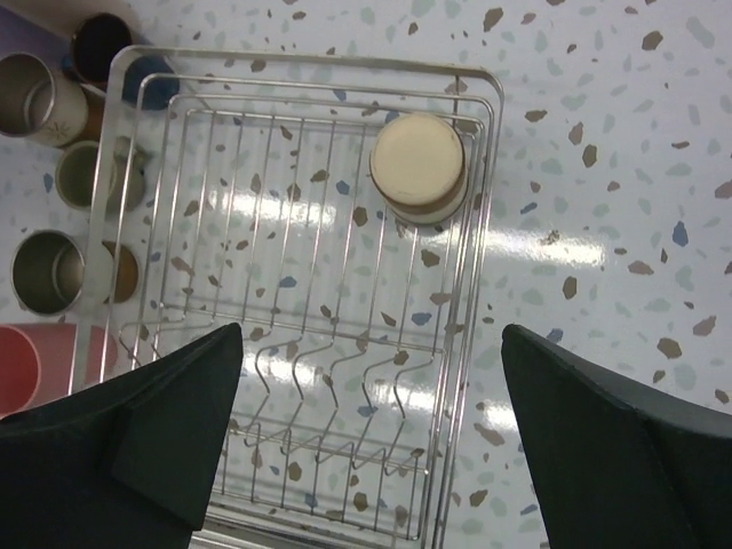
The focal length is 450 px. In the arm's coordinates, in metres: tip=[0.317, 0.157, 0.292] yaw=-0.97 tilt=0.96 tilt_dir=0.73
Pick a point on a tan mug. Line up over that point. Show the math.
Tan mug: at (74, 168)
Spot straight below the gripper: (425, 320)
Offset right in the image ≈ -0.338 m
Offset up in the image ≈ 0.148 m
Image right, in the arm's axes = (cos(yaw), sin(yaw)) = (cos(-0.97), sin(-0.97)) = (0.565, -0.825)
Image up, in the arm's axes = (-sin(yaw), cos(yaw)) = (0.825, 0.565)
Move = offset right × image right + offset up × image up = -0.338 × (0.565, -0.825) + 0.148 × (0.825, 0.565) = (-0.069, 0.362) m
Target = tip + move = (0.317, 0.157) + (-0.069, 0.362) = (0.248, 0.519) m
Length of the move = √((-0.069)² + 0.362²) = 0.369 m
Lined up already (within 0.02 m)? 0.369 ≥ 0.02, so no
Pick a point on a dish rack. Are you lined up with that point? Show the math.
Dish rack: at (265, 229)
Spot straight below the gripper: (425, 320)
Offset right in the image ≈ -0.156 m
Offset up in the image ≈ 0.090 m
Image right, in the arm's axes = (cos(yaw), sin(yaw)) = (cos(-0.97), sin(-0.97)) = (0.565, -0.825)
Image up, in the arm's axes = (-sin(yaw), cos(yaw)) = (0.825, 0.565)
Move = offset right × image right + offset up × image up = -0.156 × (0.565, -0.825) + 0.090 × (0.825, 0.565) = (-0.014, 0.180) m
Target = tip + move = (0.317, 0.157) + (-0.014, 0.180) = (0.303, 0.337) m
Length of the move = √((-0.014)² + 0.180²) = 0.181 m
Lined up (within 0.02 m)? 0.181 ≥ 0.02, so no
